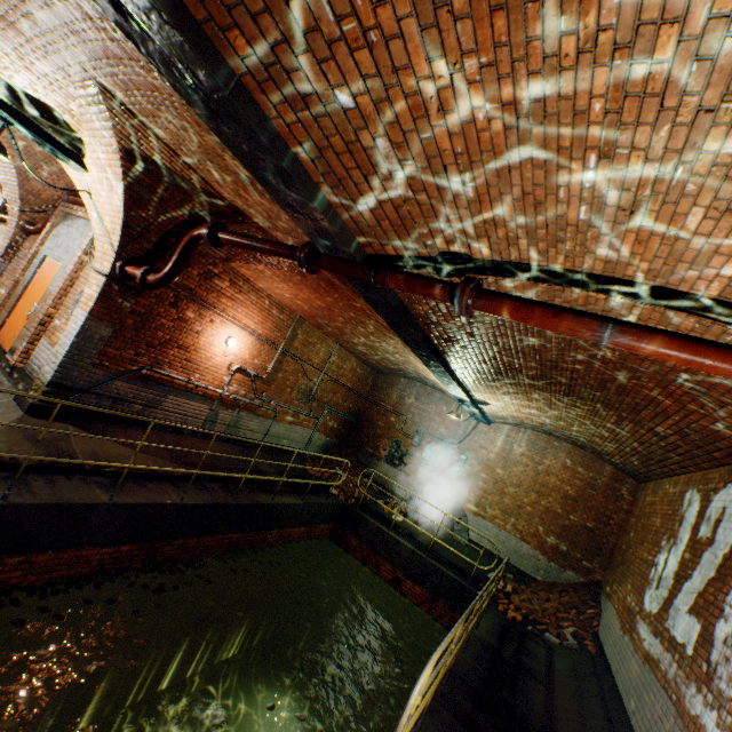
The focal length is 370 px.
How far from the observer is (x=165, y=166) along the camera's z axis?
5059mm

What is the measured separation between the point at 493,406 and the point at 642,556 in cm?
437

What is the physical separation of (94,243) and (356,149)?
265 inches

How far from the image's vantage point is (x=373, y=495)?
43.0 feet

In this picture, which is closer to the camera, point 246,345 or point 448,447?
point 246,345

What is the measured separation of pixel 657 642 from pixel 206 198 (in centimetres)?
916

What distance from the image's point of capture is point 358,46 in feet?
6.60

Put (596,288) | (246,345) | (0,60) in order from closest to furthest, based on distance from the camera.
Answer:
(596,288)
(0,60)
(246,345)

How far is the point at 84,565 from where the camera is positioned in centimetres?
546

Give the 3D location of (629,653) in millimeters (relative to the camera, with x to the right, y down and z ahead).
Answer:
(4288, 4679, 5953)

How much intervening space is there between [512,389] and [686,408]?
3433mm

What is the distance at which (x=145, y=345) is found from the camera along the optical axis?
289 inches

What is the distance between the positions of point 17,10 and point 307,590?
13.0 meters

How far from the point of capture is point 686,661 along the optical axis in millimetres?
4188

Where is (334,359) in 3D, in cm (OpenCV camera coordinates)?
(-108, -22, 1255)

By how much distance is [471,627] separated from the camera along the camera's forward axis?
579cm

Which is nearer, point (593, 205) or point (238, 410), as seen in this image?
point (593, 205)

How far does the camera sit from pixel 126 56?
315cm

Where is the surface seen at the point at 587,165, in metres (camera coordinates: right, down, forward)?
(1.33, -1.21, 2.21)

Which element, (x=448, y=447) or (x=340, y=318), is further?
(x=448, y=447)

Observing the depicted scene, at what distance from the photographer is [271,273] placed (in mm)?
8125

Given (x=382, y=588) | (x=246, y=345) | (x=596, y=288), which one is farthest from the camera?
(x=382, y=588)

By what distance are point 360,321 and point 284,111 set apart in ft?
21.5
